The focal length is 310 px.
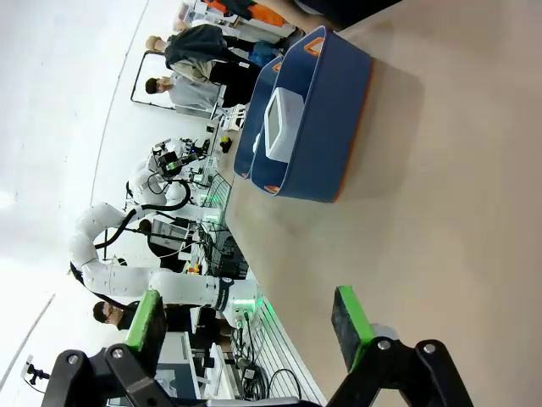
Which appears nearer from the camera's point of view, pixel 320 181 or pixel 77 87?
pixel 320 181

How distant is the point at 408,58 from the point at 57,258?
5666mm

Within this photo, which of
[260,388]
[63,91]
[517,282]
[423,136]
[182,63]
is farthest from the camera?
[63,91]

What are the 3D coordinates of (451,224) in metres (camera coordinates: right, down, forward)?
(0.172, 0.014, 0.258)

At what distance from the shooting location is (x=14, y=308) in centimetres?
273.5

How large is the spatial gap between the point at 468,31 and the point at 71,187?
205.15 inches

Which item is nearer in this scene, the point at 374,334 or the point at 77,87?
the point at 374,334

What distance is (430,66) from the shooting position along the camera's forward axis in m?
0.311

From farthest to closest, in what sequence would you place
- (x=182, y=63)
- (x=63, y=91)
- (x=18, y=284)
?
(x=63, y=91) > (x=18, y=284) > (x=182, y=63)

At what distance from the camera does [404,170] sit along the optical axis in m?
0.336

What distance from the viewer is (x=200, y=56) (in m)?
2.480

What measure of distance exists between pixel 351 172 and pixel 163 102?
15.214ft

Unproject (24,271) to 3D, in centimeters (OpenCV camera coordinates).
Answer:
(-381.0, 95.9, 354.8)

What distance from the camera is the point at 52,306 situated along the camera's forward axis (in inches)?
121.25

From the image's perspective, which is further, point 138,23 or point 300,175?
point 138,23

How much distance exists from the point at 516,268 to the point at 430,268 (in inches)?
3.77

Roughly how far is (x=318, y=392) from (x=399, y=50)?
0.706 m

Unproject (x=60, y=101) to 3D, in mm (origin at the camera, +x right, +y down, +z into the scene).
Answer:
(-3218, -1647, 3688)

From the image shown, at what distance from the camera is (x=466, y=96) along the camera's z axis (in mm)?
256

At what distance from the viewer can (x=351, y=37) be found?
0.516m

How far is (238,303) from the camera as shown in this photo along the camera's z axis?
106.8cm

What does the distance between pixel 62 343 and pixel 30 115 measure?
3.409 metres

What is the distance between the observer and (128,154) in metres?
4.459
